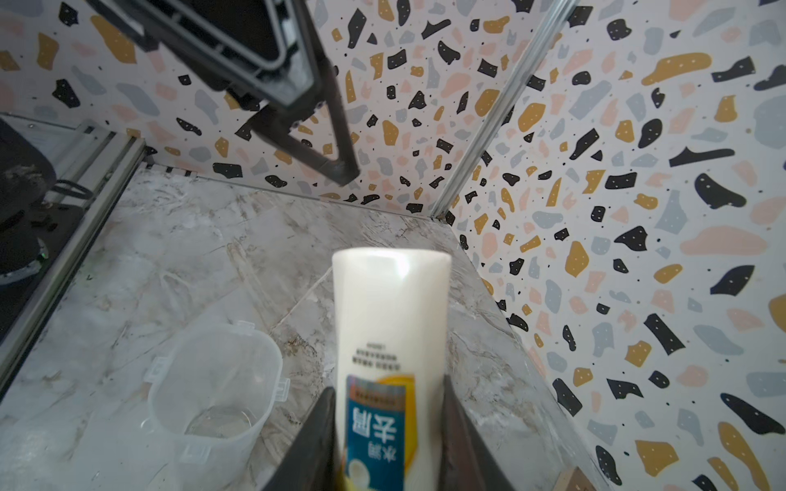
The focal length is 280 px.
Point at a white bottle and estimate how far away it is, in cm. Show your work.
Position in the image: (391, 285)
Edge pixels: (337, 369), (444, 369)
Size in the image = 444 - 337 = 107 px
Real size ~ 3.2 cm
Distance from the camera = focal length * real size / size in the image = 280 * 3.2 / 107 = 8.4 cm
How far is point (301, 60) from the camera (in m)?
0.10
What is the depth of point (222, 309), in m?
0.37
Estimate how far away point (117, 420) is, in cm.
25.6
